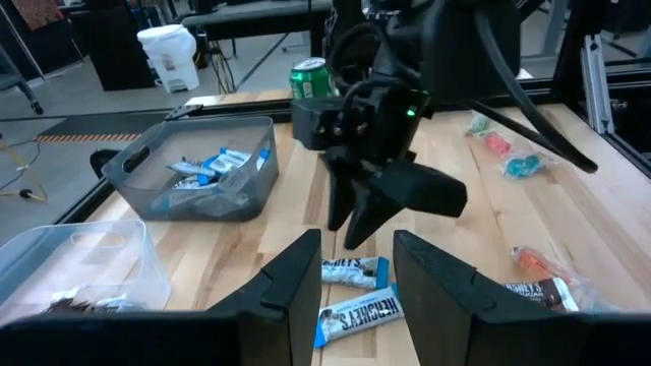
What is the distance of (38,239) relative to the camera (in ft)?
1.086

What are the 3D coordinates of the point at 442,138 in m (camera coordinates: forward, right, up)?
(0.509, 0.177, 0.073)

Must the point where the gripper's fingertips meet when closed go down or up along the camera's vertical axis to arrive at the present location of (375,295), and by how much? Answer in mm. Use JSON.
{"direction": "down", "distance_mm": 78}

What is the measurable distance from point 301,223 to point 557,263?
26.4 centimetres

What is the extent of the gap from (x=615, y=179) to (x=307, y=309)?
1.526ft

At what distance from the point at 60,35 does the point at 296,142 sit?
5.881 metres

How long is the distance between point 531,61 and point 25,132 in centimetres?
468.3

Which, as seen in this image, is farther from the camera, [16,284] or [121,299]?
[16,284]

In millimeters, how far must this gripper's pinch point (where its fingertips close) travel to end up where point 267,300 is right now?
53

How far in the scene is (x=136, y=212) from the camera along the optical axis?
43.1cm

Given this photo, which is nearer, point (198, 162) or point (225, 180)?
point (225, 180)

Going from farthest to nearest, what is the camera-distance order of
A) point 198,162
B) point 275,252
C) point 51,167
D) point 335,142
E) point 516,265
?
point 51,167 → point 198,162 → point 275,252 → point 516,265 → point 335,142

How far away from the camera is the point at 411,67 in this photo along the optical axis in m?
0.244

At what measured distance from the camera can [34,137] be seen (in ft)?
9.792

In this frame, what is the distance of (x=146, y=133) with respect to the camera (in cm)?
48.0

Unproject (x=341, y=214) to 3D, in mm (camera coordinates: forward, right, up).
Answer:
(337, 13, -28)

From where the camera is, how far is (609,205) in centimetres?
35.4

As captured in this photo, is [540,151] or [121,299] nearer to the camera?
[121,299]

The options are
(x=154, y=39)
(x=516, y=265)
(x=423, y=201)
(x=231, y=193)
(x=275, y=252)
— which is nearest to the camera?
(x=423, y=201)

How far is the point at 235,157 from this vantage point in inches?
19.22

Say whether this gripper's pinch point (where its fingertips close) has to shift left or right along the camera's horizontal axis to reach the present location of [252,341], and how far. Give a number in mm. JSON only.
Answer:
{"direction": "left", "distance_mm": 19}

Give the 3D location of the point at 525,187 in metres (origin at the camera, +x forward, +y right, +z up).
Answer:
(0.395, 0.237, -0.002)

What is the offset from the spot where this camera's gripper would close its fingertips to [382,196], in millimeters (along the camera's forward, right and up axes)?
(168, 36, 10)

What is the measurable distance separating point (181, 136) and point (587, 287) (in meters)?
0.538

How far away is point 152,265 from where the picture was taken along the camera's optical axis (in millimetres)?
315

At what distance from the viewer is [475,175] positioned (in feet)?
1.401

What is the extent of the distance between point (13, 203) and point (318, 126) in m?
2.743
